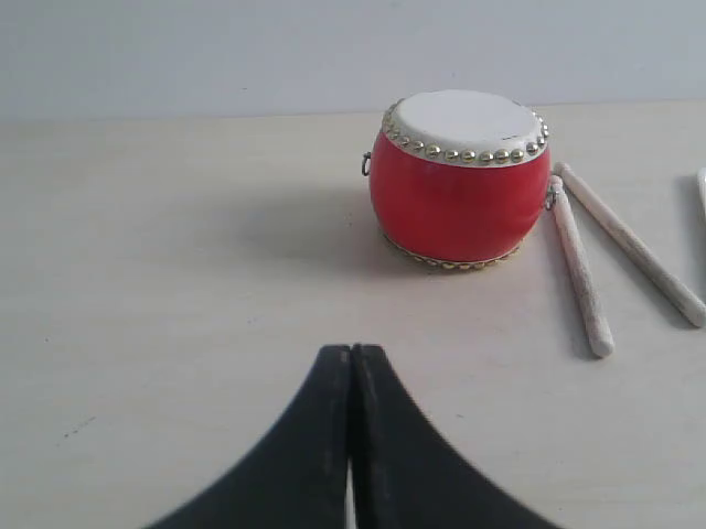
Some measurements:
Operator: How far does pixel (92, 68) lie from the point of view of this shot (m)? A rough figure will do. Tell me briefly.
Robot: 0.61 meters.
Operator: Pixel (305, 322) to pixel (200, 357), how far (m)? A rough figure will do. Tell me briefly.
Robot: Around 0.07 meters, point to point.
Operator: What's the distance from my viewpoint to pixel (268, 427) (m)? A rough figure will do. Tell me briefly.
Robot: I'd say 0.31 meters.
Operator: Which is the more faraway one, pixel (182, 130) or pixel (200, 357)? Tell me briefly.
Robot: Pixel (182, 130) is further away.
